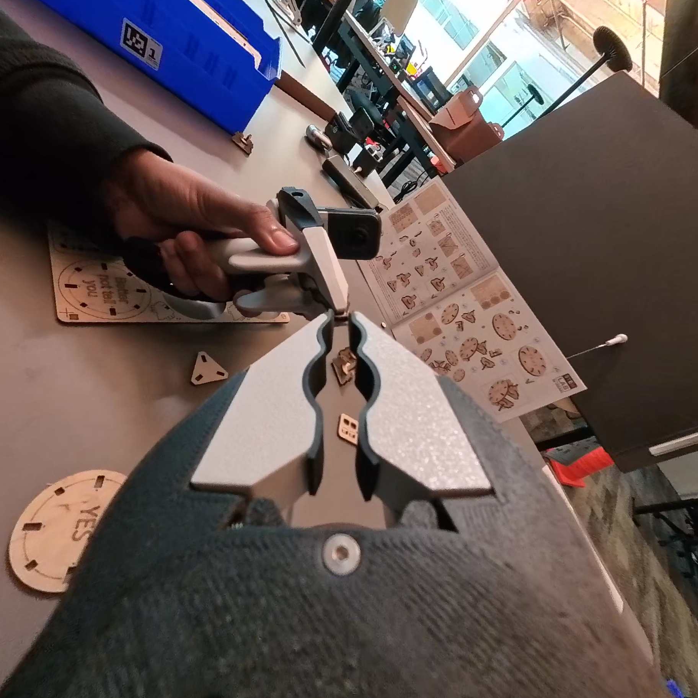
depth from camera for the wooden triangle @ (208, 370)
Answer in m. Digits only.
0.239
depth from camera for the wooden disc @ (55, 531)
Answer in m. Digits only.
0.148
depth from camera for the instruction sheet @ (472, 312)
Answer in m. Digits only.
0.417
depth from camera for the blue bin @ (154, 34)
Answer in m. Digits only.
0.343
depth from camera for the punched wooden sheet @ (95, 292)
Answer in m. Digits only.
0.212
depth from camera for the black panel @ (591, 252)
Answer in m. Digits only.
0.395
